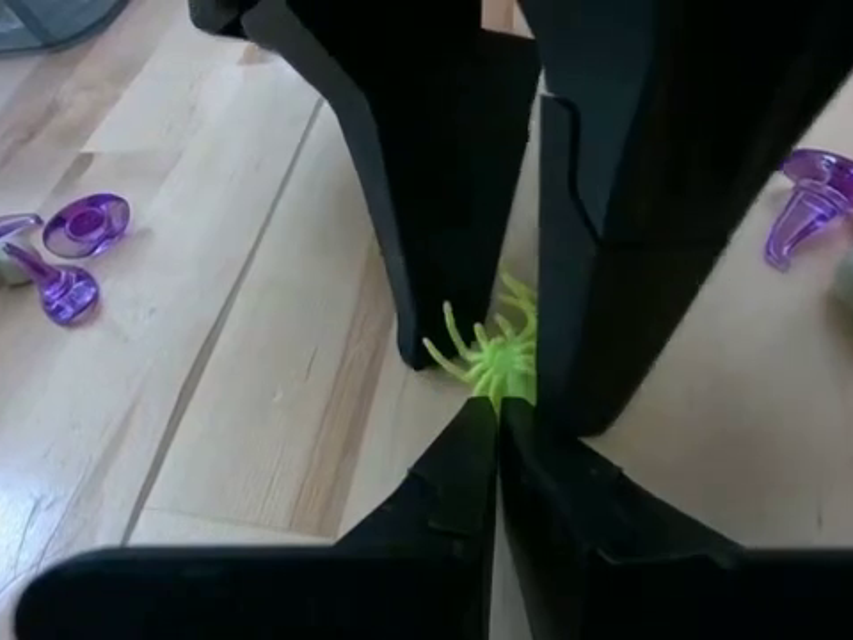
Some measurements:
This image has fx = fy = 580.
> The lime-green spider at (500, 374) stays put; if you carried the small purple trinket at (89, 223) there, would you move it right or left across the image?
a. right
b. left
a
> To get to the lime-green spider, what vertical direction in the photo does the small purple trinket need to move in?
a. down
b. up
a
